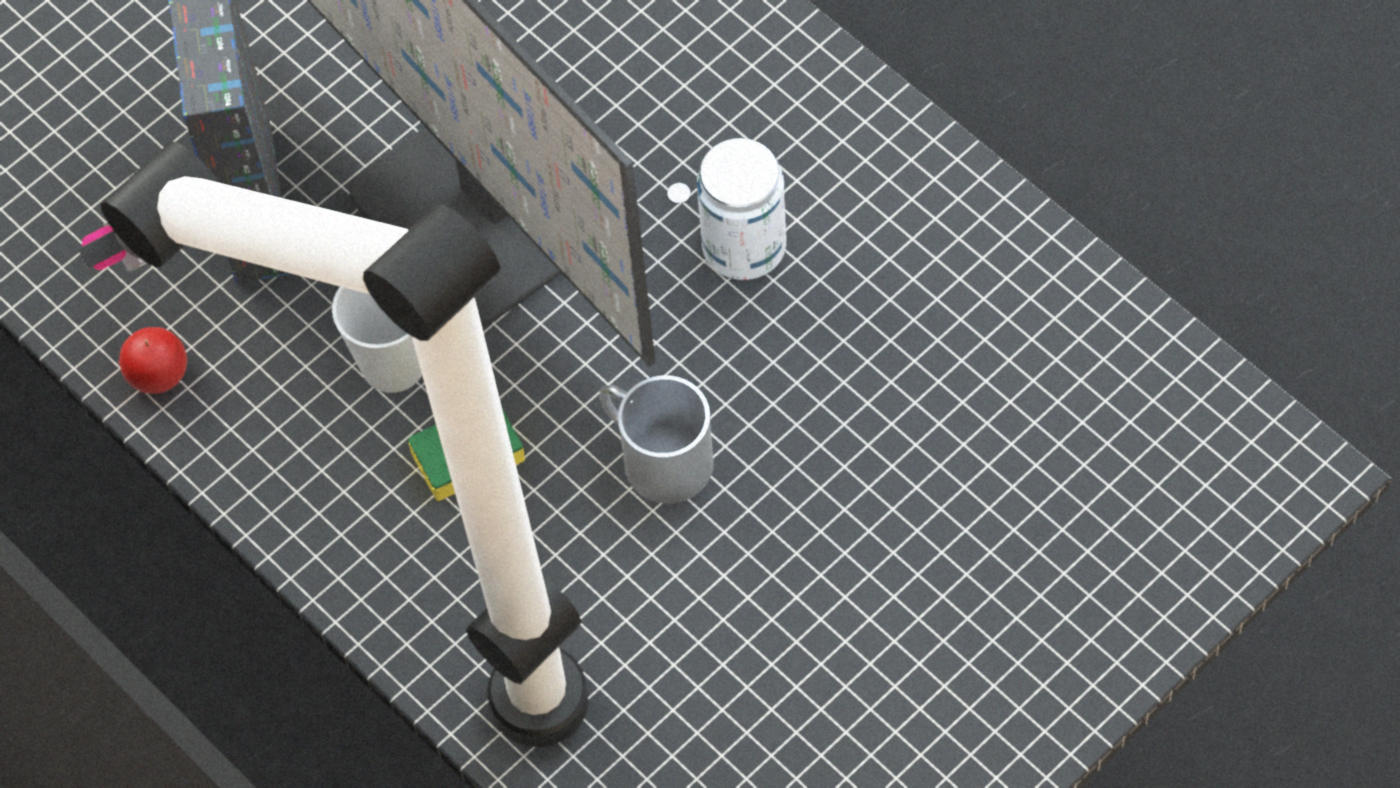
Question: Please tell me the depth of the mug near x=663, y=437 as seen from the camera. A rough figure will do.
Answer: about 3.5 metres

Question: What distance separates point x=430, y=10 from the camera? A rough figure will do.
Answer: about 3.3 metres

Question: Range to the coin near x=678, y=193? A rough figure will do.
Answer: about 3.6 metres

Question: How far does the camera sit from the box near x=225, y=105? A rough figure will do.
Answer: about 3.3 metres

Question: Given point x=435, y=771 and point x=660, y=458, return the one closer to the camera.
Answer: point x=660, y=458

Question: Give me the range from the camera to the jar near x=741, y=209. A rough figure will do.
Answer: about 3.5 metres

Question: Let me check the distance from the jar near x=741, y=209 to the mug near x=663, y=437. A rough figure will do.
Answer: about 0.2 metres

